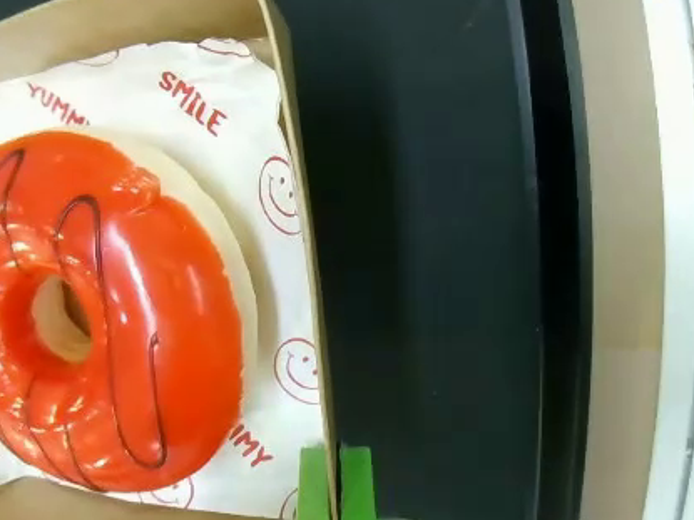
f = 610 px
**Question:** Estimate the distance between the camera and the red-iced donut near column 92, row 306. In cm, please. No need to be exact. Write numbers in words.
**Answer:** Twelve centimetres.

**Question:** Estimate the distance between the camera and the black tray near column 425, row 147. In cm, please. No need to be exact. Write numbers in words.
**Answer:** Nineteen centimetres.

**Question:** Estimate the distance between the camera and the spot at pixel column 306, row 152. In cm, please. No need to be exact. Write numbers in words.
**Answer:** Twenty centimetres.

**Question:** Estimate the distance between the camera and the spot at pixel column 587, row 239. In cm, please. No need to be exact. Write numbers in words.
**Answer:** Eighteen centimetres.

**Question:** Estimate the distance between the camera and the spot at pixel column 519, row 42. In cm, please. No need to be exact. Write numbers in words.
**Answer:** Eighteen centimetres.

**Question:** Estimate the distance between the camera and the spot at pixel column 263, row 497. In cm, please. No need to be exact. Write numbers in words.
**Answer:** Fifteen centimetres.

